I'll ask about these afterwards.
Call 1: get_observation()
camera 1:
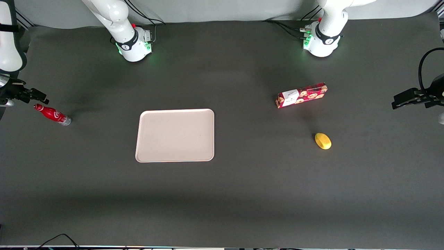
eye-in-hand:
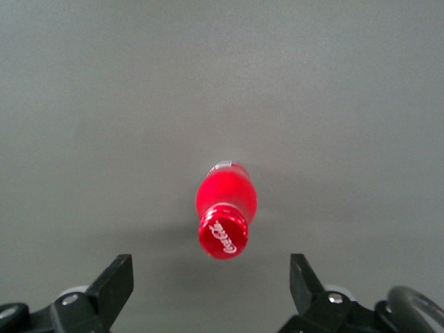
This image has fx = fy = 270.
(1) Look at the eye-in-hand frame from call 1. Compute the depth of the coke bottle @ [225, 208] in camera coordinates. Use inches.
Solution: approximately 5.6 inches
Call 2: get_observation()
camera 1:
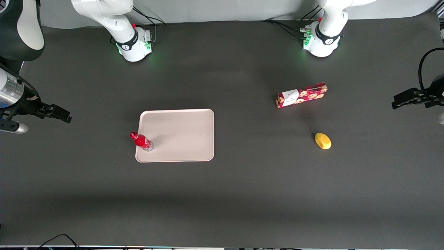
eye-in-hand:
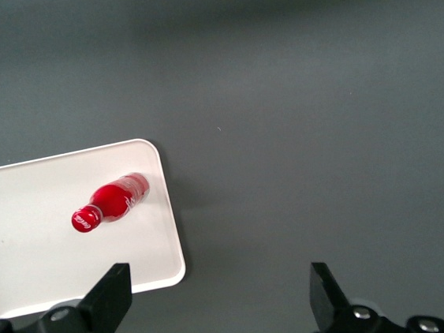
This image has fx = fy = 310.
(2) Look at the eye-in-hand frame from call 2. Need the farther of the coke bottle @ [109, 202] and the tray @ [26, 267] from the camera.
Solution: the tray
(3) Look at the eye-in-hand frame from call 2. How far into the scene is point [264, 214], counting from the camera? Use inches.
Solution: approximately 20.8 inches
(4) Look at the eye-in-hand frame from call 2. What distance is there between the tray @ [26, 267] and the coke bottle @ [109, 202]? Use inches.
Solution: approximately 10.9 inches
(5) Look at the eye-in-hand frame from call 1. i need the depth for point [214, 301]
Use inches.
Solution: approximately 13.3 inches
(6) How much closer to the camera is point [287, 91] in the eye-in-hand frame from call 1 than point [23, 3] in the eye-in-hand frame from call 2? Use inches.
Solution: 6.8 inches
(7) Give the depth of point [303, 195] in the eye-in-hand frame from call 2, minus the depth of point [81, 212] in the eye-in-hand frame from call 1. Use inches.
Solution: 7.8 inches
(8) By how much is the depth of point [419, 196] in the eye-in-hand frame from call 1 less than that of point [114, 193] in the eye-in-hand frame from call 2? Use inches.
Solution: 3.3 inches
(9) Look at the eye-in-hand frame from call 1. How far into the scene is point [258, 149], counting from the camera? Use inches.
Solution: approximately 12.6 inches
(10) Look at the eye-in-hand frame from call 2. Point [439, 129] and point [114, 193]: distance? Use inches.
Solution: approximately 21.3 inches
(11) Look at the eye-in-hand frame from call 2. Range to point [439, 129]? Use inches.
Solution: approximately 20.0 inches
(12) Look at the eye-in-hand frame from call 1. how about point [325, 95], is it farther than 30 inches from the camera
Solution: no
